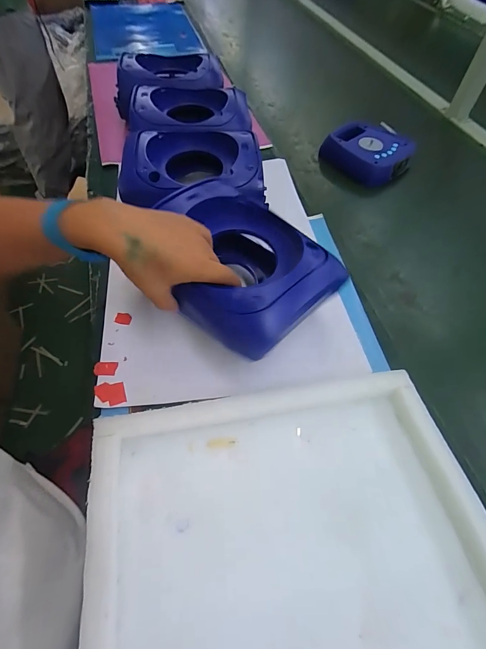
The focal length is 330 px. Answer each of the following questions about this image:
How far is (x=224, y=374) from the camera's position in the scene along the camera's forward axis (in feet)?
1.33

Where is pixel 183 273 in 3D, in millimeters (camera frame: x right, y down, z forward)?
(-60, -50, 325)

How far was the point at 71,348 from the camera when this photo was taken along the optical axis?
4.126 ft

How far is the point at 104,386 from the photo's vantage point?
39.5 centimetres

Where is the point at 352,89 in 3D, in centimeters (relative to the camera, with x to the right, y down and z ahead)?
(41.6, -89.4, 124.3)

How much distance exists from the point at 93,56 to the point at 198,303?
1135 millimetres

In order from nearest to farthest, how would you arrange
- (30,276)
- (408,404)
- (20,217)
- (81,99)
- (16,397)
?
(20,217)
(408,404)
(16,397)
(30,276)
(81,99)

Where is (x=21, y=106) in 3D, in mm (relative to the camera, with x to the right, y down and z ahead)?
(-833, -818, 1215)

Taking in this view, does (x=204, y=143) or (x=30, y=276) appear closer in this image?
(x=204, y=143)

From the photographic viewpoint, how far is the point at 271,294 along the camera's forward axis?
0.33 m

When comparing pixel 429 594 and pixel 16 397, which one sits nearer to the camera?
pixel 429 594

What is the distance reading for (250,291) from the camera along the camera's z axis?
33.6 centimetres

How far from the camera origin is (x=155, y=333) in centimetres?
45.2

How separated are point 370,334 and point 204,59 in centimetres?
69.5

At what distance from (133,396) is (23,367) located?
1.02 m

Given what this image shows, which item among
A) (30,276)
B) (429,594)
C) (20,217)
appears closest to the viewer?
(429,594)

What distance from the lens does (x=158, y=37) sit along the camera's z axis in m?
1.13

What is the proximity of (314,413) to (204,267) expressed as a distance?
205 mm

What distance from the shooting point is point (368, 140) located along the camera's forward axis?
72.7cm

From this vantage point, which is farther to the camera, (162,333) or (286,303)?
(162,333)

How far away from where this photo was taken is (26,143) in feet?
4.62

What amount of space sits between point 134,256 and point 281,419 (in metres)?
0.23

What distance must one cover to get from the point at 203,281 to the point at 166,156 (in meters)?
0.32
